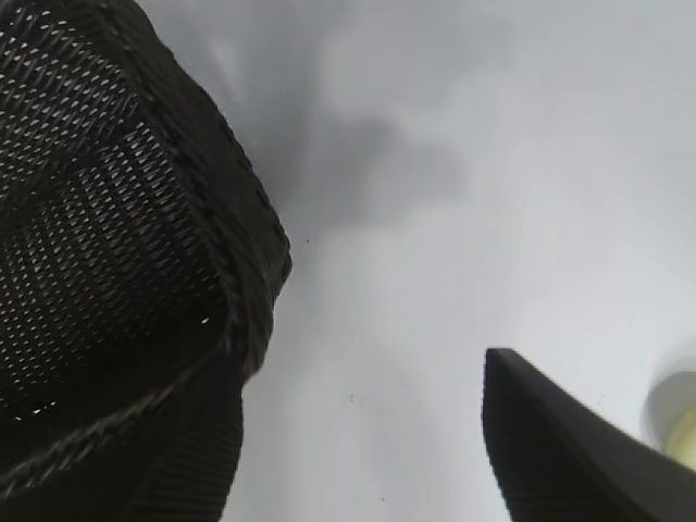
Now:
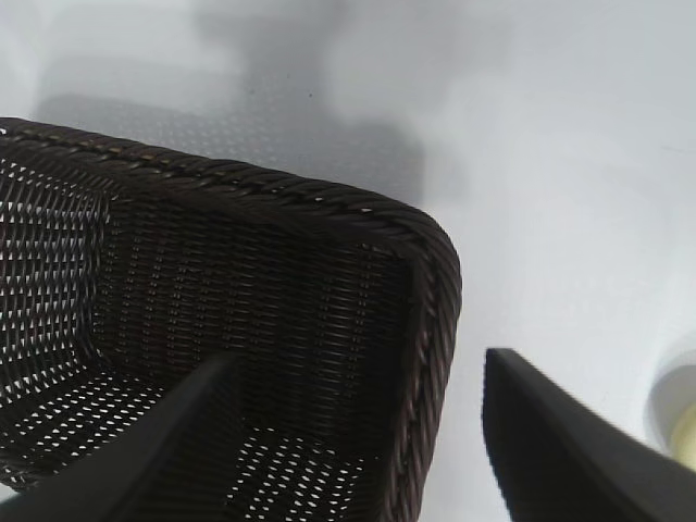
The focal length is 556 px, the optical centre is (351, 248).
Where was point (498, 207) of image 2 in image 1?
[491, 204]
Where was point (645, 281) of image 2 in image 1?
[641, 281]
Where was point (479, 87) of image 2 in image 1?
[471, 81]
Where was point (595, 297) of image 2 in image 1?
[590, 297]
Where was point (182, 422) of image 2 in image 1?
on the gripper
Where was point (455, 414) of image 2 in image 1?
[446, 419]
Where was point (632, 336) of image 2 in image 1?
[628, 338]
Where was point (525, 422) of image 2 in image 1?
on the gripper
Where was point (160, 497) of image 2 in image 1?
on the gripper
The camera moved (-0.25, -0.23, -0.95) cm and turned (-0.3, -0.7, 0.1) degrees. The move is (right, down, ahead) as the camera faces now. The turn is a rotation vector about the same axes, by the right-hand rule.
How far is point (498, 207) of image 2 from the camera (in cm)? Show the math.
In image 1: (491, 204)
Lens distortion: small
Corrected for the turn = (491, 204) rotated by (0.3, 0.7, -0.1) degrees = (498, 201)
Disparity in y = 201 - 207 = -6 px, too small to triangulate
Depth ≈ 29.6 cm
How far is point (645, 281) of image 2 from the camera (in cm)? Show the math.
In image 1: (641, 281)
Lens distortion: small
Corrected for the turn = (641, 281) rotated by (0.3, 0.7, -0.1) degrees = (650, 278)
Disparity in x = 650 - 645 = 5 px, too small to triangulate
Depth ≈ 27.8 cm
